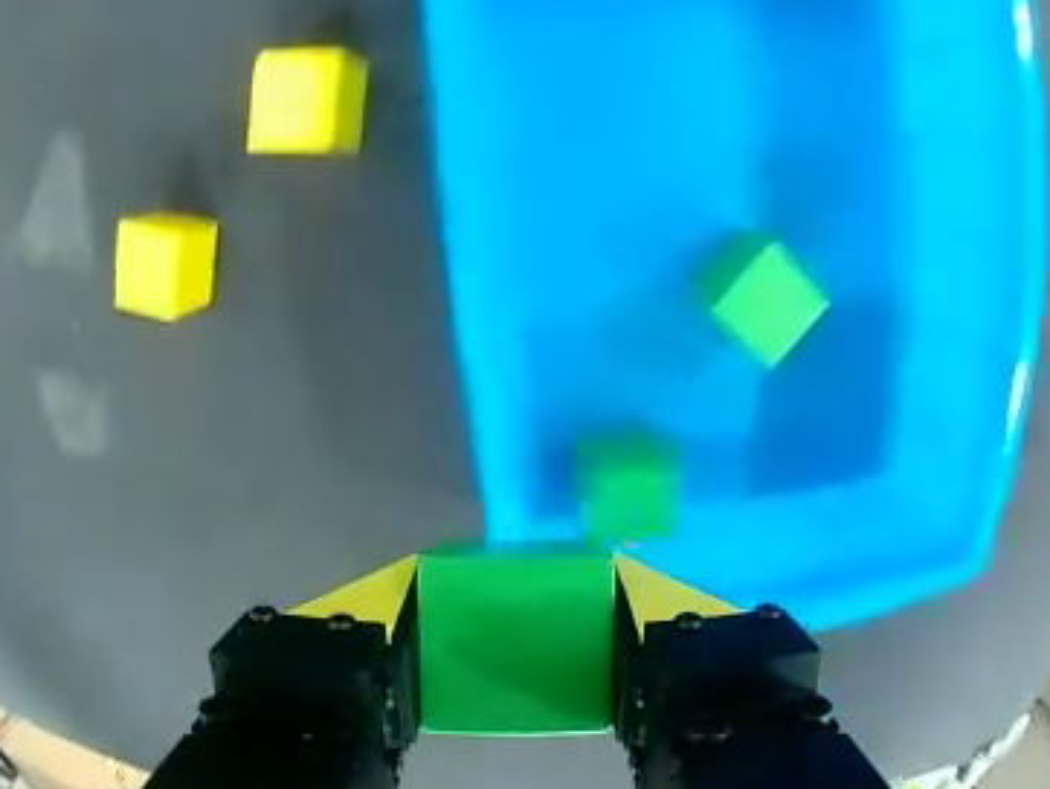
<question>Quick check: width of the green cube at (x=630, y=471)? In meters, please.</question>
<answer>0.033 m.</answer>
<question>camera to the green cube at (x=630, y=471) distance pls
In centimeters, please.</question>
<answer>20.1 cm.</answer>
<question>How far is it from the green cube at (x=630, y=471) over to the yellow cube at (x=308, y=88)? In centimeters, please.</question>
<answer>16.2 cm.</answer>
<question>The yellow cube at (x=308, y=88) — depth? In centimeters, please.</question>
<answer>16.9 cm.</answer>
